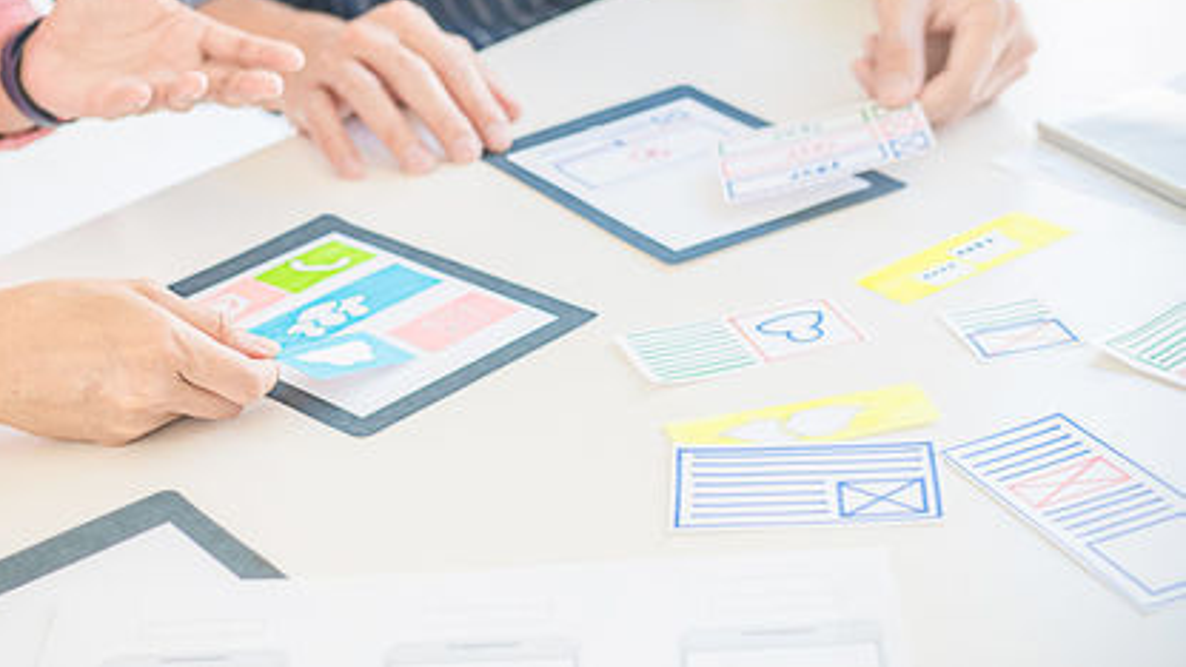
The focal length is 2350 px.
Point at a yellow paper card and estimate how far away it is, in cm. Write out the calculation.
Pixel: (813, 420)
Edge pixels: (668, 434), (933, 406)
Apparent size = sqrt((933 - 668)^2 + (434 - 406)^2) = 266 px
Physical size ≈ 13.4 cm
Depth = focal length * physical size / apparent size = 2350 * 13.4 / 266 = 118.4 cm
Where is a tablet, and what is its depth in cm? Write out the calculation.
Pixel: (374, 320)
Edge pixels: (172, 289), (591, 317)
Apparent size = sqrt((591 - 172)^2 + (317 - 289)^2) = 420 px
Physical size ≈ 23.2 cm
Depth = focal length * physical size / apparent size = 2350 * 23.2 / 420 = 129.8 cm
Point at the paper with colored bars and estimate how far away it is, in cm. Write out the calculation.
Pixel: (802, 485)
Edge pixels: (674, 488), (936, 483)
Apparent size = sqrt((936 - 674)^2 + (488 - 483)^2) = 262 px
Physical size ≈ 12.7 cm
Depth = focal length * physical size / apparent size = 2350 * 12.7 / 262 = 113.9 cm
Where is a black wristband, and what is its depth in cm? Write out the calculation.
Pixel: (15, 81)
Edge pixels: (12, 38), (38, 126)
Apparent size = sqrt((38 - 12)^2 + (126 - 38)^2) = 92 px
Physical size ≈ 6.0 cm
Depth = focal length * physical size / apparent size = 2350 * 6.0 / 92 = 153.3 cm
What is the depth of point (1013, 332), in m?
1.224
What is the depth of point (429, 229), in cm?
139.4
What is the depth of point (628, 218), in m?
1.374
